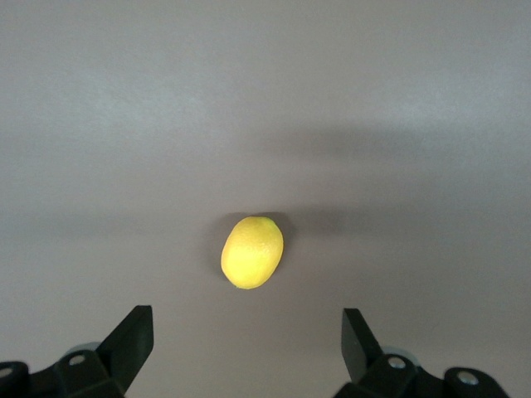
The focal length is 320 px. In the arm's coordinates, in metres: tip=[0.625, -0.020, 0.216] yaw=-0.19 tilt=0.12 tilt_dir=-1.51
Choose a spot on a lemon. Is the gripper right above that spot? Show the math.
Lemon: at (251, 254)
Where the gripper would land: (253, 229)
Gap right in the image: about -0.002 m
Gap up in the image: about -0.025 m
Image right, in the arm's axes = (cos(yaw), sin(yaw)) = (cos(-0.19), sin(-0.19)) = (0.982, -0.189)
Image up, in the arm's axes = (-sin(yaw), cos(yaw)) = (0.189, 0.982)
Move = gap right * image right + gap up * image up = -0.002 * (0.982, -0.189) + (-0.025) * (0.189, 0.982) = (-0.007, -0.024) m
Goal = tip + move = (0.625, -0.020) + (-0.007, -0.024) = (0.618, -0.044) m
Length of the move = sqrt((-0.007)^2 + (-0.024)^2) = 0.025 m
Lined up (within 0.02 m)? 0.025 >= 0.02, so no
